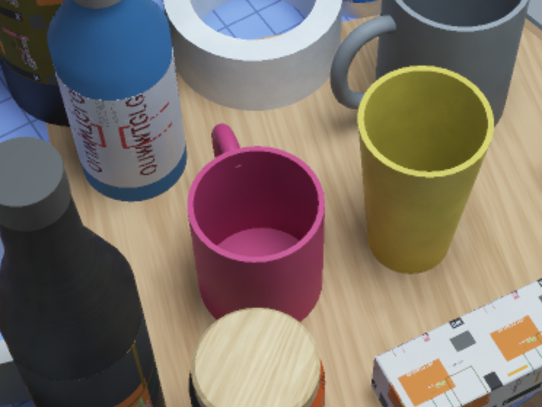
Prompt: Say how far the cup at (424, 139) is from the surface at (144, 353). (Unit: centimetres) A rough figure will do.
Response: Somewhere around 20 centimetres.

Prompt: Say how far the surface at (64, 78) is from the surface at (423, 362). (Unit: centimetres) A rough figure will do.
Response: Somewhere around 23 centimetres.

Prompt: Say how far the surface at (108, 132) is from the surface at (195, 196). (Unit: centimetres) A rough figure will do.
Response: Somewhere around 7 centimetres.

